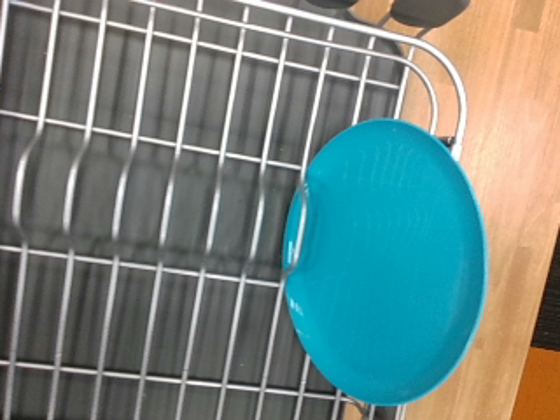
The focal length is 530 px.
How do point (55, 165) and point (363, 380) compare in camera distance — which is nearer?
point (363, 380)

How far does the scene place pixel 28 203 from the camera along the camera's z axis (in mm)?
387

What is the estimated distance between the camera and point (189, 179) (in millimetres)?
404

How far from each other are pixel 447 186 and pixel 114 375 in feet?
0.905

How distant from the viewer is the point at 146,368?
0.398 metres

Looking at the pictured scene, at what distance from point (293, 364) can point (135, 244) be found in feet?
0.517

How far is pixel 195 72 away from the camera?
396 millimetres

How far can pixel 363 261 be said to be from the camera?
0.363m

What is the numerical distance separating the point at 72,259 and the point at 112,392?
11.1 centimetres

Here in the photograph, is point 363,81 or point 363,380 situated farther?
point 363,81

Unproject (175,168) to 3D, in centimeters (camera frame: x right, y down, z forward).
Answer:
(-8.5, -3.0, 40.2)

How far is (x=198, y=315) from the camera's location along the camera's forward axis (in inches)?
16.44

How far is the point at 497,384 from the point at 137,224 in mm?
358

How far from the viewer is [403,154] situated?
33.7 centimetres

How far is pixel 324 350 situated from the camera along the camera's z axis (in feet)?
1.238

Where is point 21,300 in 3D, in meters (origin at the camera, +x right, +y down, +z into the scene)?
(-0.189, 0.064, 0.381)

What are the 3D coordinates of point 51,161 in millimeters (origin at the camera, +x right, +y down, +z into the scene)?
(-170, -34, 386)

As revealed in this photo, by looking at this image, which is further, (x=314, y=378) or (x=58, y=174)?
(x=314, y=378)

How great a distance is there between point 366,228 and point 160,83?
18.3 centimetres

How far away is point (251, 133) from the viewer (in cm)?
40.9

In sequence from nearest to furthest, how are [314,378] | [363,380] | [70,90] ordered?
[363,380] < [70,90] < [314,378]

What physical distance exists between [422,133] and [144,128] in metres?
0.201

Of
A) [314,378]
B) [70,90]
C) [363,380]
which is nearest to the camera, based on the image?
[363,380]
